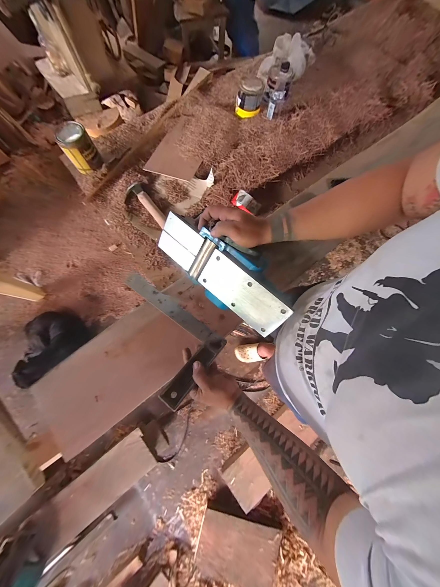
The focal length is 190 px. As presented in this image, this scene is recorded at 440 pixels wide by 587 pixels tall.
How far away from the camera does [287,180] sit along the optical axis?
2.546ft

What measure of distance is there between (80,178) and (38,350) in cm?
112.8

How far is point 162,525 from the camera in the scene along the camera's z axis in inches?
40.13

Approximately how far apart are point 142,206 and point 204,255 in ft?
1.442

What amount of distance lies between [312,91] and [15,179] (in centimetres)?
237.6

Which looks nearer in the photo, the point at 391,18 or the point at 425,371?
the point at 425,371

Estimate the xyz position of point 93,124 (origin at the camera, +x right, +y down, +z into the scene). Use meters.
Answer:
(-0.981, -1.317, 1.460)

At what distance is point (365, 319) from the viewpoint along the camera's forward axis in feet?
0.740

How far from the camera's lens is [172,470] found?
110.6 centimetres

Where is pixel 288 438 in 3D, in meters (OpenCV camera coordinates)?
(0.131, 0.278, 0.361)

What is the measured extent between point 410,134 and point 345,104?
12.03 inches

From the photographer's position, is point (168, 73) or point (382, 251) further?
point (168, 73)

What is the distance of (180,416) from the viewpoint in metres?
1.204

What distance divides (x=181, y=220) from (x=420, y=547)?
50.1cm

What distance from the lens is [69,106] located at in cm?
141.7

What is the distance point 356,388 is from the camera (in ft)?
0.678

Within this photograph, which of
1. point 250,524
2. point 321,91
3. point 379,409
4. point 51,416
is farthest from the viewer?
point 250,524

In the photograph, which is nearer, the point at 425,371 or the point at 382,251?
the point at 425,371

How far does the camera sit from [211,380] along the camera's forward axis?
393mm

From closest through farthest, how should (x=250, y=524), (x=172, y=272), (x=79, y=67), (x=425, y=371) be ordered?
(x=425, y=371) → (x=172, y=272) → (x=250, y=524) → (x=79, y=67)

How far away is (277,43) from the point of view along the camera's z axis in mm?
836

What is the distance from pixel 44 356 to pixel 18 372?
123 mm

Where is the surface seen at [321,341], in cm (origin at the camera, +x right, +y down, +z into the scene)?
(16.7, 7.9, 30.8)
